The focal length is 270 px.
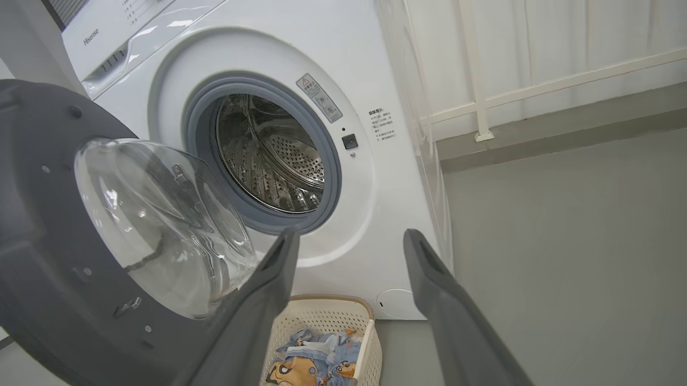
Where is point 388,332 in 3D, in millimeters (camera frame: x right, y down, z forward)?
(107, 326, 616)

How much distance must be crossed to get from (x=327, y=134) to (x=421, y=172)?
0.531 feet

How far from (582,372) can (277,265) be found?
0.598 meters

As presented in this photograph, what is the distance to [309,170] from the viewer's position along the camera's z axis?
2.792 feet

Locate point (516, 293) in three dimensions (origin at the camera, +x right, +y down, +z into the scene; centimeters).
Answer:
(38.6, 22.3, 58.0)

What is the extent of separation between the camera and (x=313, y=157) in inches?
32.49

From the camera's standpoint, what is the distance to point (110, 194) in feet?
0.872

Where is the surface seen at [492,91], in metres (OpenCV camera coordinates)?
(0.608, -0.410, 1.053)

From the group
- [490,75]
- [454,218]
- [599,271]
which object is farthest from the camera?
[490,75]

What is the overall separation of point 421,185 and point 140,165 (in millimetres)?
382

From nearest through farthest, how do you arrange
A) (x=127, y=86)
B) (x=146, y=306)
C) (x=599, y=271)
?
(x=146, y=306) < (x=127, y=86) < (x=599, y=271)

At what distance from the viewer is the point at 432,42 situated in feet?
3.318

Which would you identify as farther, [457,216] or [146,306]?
[457,216]

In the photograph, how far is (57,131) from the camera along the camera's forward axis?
25.0 centimetres

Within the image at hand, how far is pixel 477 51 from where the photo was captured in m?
0.954

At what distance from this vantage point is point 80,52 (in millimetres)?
467

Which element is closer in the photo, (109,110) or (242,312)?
(242,312)

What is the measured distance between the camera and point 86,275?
20.6 centimetres

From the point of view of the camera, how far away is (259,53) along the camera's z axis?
1.270 ft

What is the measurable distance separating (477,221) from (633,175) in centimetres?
46.1

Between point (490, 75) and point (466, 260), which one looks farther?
point (490, 75)

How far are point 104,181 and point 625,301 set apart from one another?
2.753 ft

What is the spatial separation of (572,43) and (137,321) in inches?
53.88
